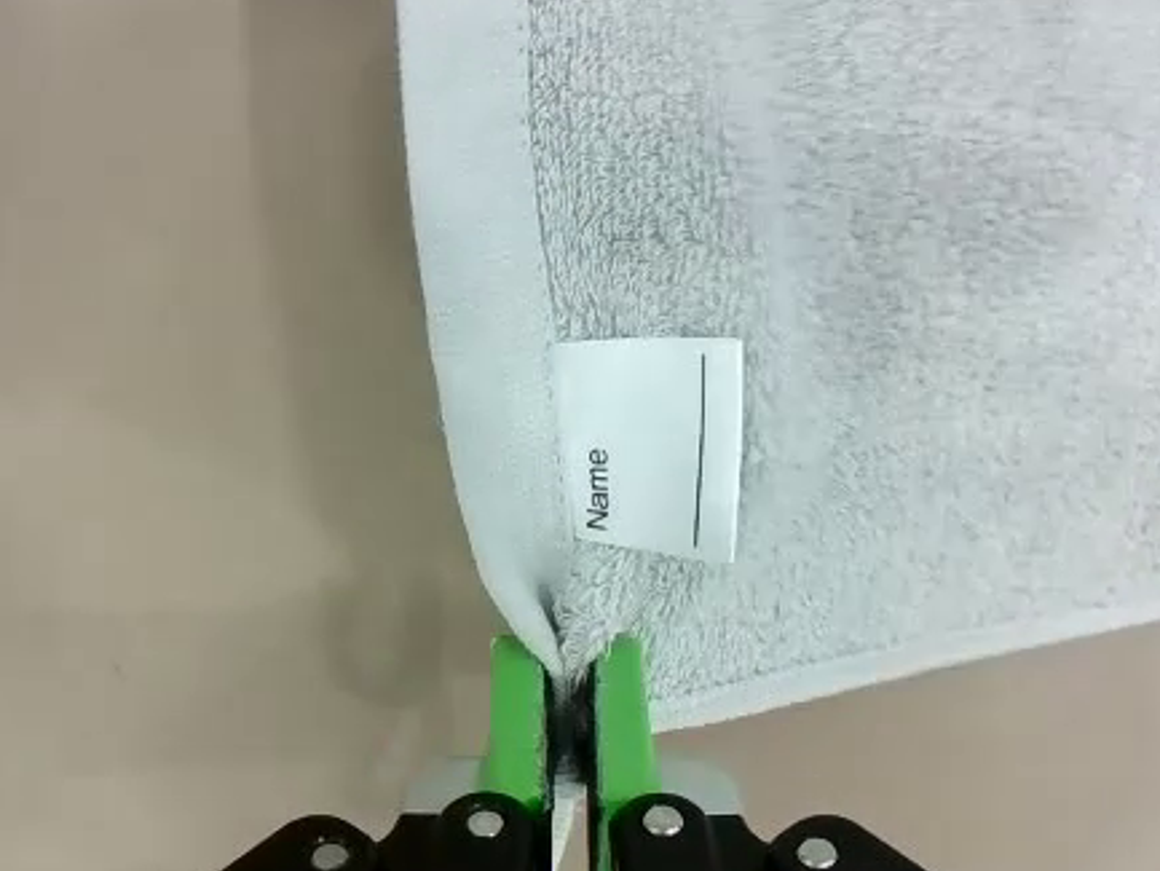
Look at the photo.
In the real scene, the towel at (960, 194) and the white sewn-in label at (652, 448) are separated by 2.6 inches, point to point.
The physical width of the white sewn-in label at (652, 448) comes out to 1.2 inches.
